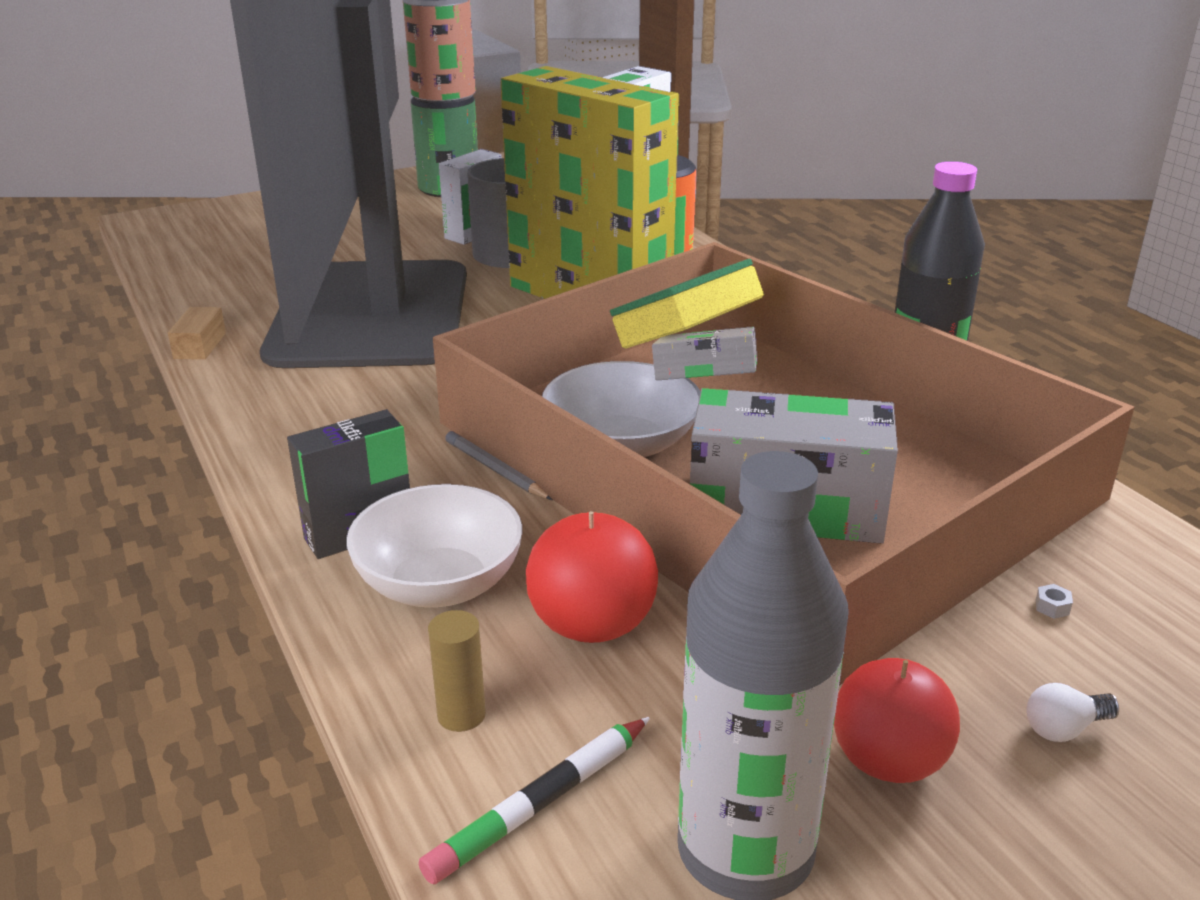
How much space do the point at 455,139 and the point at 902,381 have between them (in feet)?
2.141

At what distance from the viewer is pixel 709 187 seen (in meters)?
2.445

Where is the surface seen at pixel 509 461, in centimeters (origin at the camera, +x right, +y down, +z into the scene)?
(-6.7, 0.8, 86.0)

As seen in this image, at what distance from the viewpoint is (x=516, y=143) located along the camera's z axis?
106.8 cm

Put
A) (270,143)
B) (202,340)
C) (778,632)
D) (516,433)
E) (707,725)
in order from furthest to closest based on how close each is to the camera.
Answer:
(202,340) → (516,433) → (270,143) → (707,725) → (778,632)

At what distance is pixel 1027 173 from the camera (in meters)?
3.209

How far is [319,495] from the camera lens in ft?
2.456

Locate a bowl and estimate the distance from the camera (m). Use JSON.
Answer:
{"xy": [435, 544], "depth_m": 0.776}

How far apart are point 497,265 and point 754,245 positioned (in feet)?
6.110

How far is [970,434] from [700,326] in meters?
0.276

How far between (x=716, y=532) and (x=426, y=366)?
1.312ft

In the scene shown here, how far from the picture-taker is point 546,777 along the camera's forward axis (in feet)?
1.936

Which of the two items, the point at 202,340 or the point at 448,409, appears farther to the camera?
the point at 202,340

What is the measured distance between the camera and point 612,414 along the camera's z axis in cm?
91.9

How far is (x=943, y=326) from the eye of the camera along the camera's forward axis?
0.904m

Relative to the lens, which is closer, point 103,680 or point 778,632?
point 778,632

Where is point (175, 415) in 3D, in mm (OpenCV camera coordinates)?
(-809, -66, 2229)

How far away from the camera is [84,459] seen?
2.094 m
